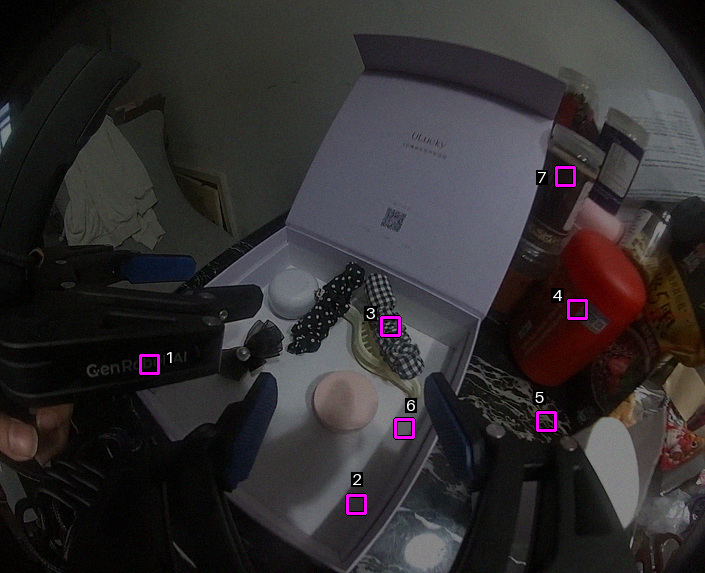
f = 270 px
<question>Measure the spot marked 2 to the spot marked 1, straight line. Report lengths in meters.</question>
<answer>About 0.178 metres</answer>
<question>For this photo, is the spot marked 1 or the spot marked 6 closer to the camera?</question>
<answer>The spot marked 1</answer>
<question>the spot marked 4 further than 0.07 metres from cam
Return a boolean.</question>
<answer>True</answer>
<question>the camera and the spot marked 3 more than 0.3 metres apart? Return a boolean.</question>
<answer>False</answer>
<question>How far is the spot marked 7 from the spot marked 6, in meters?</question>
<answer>About 0.269 metres</answer>
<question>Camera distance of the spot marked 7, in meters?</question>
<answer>About 0.167 metres</answer>
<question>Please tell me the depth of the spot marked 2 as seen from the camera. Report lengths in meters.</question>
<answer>About 0.164 metres</answer>
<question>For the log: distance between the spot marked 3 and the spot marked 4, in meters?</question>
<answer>About 0.165 metres</answer>
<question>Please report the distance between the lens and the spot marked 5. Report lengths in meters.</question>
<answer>About 0.210 metres</answer>
